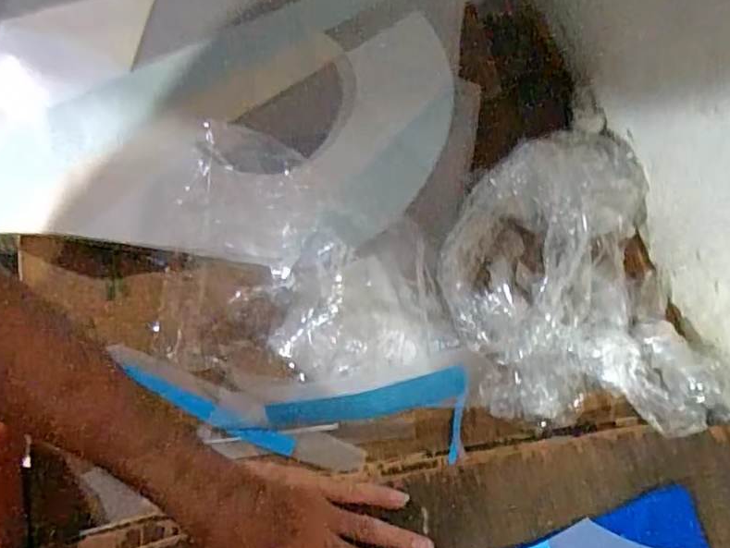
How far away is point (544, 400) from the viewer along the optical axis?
1.699 feet

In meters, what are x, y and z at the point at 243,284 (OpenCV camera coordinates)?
(-0.113, 0.010, 0.560)

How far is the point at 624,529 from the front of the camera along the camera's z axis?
1.482 ft

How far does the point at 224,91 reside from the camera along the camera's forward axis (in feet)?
1.931

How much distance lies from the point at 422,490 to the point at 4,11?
0.646m

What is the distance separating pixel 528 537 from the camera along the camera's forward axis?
453 mm

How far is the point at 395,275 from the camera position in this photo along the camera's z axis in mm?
563

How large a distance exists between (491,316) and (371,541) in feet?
0.673

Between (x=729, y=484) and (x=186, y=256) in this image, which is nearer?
(x=729, y=484)

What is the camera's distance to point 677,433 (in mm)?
479

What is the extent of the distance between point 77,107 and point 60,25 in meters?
0.108

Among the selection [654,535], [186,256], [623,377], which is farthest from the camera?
[186,256]

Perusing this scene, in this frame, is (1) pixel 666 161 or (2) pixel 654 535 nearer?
(2) pixel 654 535

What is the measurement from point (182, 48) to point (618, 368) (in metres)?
0.520

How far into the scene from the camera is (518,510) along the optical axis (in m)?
0.462

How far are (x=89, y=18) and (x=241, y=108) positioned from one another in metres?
0.208

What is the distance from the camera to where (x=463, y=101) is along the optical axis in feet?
1.890

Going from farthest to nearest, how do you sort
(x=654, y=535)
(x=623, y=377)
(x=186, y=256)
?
(x=186, y=256) > (x=623, y=377) > (x=654, y=535)

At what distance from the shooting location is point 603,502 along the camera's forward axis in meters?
0.462

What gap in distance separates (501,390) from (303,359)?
0.179 m

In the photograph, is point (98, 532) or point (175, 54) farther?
point (175, 54)

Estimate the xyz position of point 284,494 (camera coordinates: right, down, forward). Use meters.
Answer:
(-0.060, 0.164, 0.441)

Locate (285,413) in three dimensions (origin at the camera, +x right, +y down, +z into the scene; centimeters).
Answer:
(-7.0, 12.3, 52.5)
